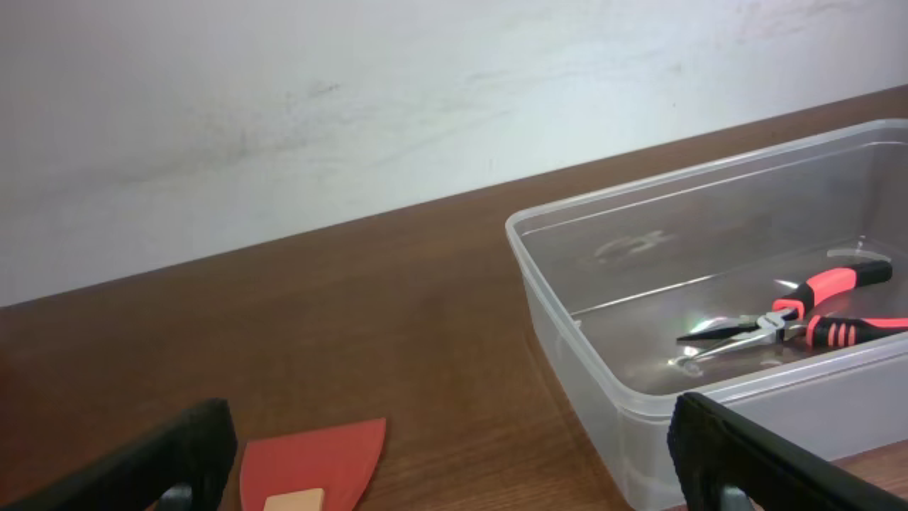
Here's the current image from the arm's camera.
> If a line-scan sensor read this frame column by column starting from the left edge, which would it capture first, the handle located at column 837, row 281 or the orange scraper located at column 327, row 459?
the orange scraper
> Suppose I flip the picture like a mirror. Where does the orange scraper land relative to the handle: right or left?
right
